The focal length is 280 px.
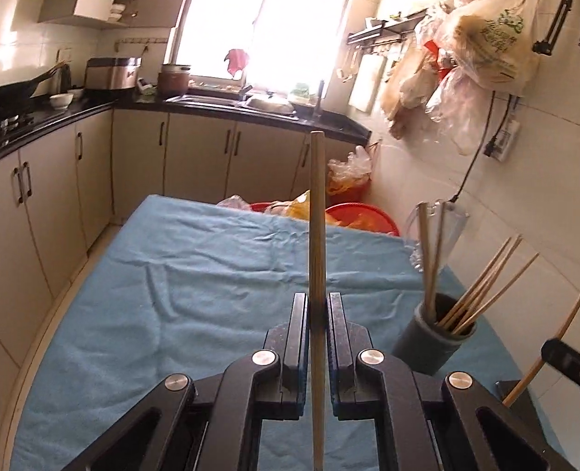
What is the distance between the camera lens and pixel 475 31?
407 millimetres

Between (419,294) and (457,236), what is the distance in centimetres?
15.9

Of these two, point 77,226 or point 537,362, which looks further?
point 77,226

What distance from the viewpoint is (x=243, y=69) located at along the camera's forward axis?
1542 millimetres

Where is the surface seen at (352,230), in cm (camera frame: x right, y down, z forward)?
(14.5, -1.1, 65.2)

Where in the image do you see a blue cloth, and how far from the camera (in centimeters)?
(181,290), 37.7 centimeters

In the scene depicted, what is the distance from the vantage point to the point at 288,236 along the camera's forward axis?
56.7 centimetres

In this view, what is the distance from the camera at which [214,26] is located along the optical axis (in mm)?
1554

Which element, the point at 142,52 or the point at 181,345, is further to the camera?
the point at 142,52

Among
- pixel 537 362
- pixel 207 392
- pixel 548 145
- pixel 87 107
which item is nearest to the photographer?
pixel 207 392

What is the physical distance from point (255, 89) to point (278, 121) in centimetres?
39.1

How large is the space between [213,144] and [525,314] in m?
1.48

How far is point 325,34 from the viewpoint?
162.8 cm

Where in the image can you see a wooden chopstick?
(317, 244)

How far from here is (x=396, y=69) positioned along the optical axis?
1.05 metres

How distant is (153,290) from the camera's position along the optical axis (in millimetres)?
360

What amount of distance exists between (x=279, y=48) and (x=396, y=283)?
72.54 inches

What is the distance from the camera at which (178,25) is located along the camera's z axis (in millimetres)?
1466

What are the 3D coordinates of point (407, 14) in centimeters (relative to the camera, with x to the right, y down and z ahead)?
(45.5, -91.1, 82.9)
